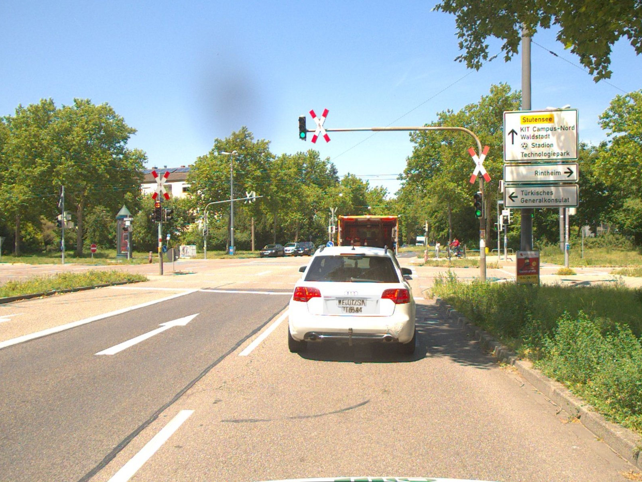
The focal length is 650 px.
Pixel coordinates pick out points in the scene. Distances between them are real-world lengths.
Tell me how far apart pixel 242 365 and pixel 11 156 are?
221 feet

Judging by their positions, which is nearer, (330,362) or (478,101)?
(330,362)

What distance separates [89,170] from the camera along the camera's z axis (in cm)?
6687

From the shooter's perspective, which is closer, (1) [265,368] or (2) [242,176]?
(1) [265,368]

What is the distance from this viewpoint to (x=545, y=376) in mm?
6826

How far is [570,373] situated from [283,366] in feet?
10.9

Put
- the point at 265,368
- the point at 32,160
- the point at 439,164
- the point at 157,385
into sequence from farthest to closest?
1. the point at 439,164
2. the point at 32,160
3. the point at 265,368
4. the point at 157,385

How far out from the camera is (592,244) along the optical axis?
194 ft

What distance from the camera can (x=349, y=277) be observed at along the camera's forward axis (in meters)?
8.03

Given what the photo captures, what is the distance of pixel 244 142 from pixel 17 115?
85.5 feet

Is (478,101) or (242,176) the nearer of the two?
(478,101)

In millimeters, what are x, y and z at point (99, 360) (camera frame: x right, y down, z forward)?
(-2793, 1444, 8345)

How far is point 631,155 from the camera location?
47.8m

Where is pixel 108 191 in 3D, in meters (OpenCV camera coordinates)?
(-22.39, -4.96, 69.42)

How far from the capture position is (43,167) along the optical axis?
2612 inches

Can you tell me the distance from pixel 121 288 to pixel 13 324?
8.99 meters

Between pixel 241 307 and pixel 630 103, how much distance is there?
47602 millimetres

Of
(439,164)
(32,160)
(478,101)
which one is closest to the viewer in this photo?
(478,101)

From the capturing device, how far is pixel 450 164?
218 ft

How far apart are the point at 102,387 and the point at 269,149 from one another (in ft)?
239

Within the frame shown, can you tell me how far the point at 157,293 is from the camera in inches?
767

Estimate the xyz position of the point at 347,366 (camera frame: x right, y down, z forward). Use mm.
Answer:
(324, 1460, 7911)

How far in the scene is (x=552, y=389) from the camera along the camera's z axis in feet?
21.2
